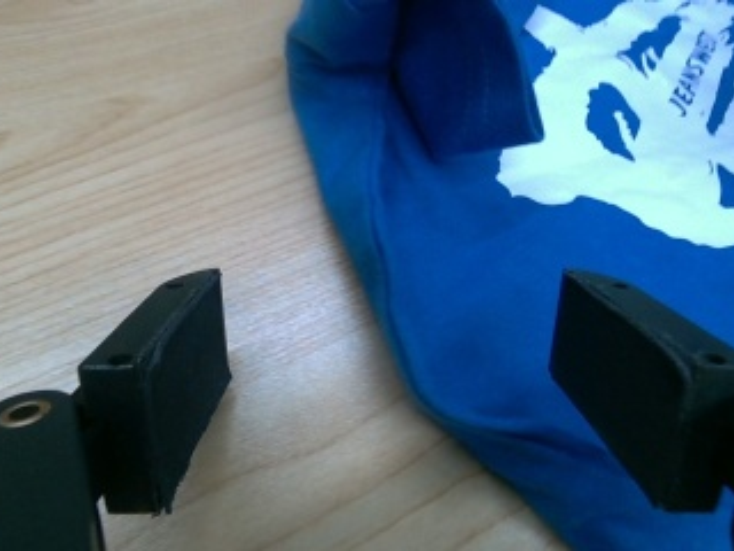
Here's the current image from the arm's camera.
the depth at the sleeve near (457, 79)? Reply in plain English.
The range from the camera to the sleeve near (457, 79) is 134 mm.
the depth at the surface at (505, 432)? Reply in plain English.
The range from the camera to the surface at (505, 432) is 97 mm.
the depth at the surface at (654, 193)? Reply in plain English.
The range from the camera to the surface at (654, 193) is 152 mm.
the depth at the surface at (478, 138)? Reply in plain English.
The range from the camera to the surface at (478, 138) is 139 mm.
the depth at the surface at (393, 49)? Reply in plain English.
The range from the camera to the surface at (393, 49) is 145 mm.
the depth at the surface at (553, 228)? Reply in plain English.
The range from the camera to the surface at (553, 228) is 129 mm.
